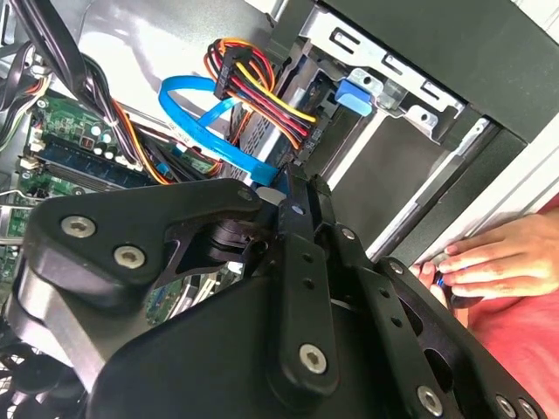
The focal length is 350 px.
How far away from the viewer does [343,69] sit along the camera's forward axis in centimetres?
15.6

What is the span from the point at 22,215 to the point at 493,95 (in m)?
0.390

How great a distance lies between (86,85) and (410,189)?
0.687 ft

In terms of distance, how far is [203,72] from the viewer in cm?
29.4

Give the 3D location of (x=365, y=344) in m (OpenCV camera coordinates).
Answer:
(0.021, 0.034, 0.085)

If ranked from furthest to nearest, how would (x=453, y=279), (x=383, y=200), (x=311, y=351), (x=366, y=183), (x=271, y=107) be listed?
1. (x=453, y=279)
2. (x=366, y=183)
3. (x=383, y=200)
4. (x=271, y=107)
5. (x=311, y=351)

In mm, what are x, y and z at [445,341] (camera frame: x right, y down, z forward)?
(48, 39, 98)

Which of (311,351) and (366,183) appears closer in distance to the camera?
(311,351)

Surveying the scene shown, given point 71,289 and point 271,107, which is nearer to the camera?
point 71,289

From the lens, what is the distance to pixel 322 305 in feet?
0.262

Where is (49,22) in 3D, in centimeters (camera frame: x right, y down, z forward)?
(-10.4, -8.4, 15.5)

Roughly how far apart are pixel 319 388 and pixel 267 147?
0.441ft

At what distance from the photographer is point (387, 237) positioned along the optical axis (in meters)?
0.195

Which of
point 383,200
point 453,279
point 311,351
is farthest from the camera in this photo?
point 453,279

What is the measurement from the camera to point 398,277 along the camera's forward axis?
11.7 centimetres

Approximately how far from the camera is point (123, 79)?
0.290 meters

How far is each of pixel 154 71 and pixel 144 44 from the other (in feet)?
0.070

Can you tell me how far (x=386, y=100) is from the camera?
16.2 cm

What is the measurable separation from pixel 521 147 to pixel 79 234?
0.612 ft

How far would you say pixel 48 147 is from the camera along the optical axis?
0.281m

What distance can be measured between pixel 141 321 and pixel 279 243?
4.3cm

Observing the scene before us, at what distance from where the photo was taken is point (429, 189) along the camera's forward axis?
180 mm
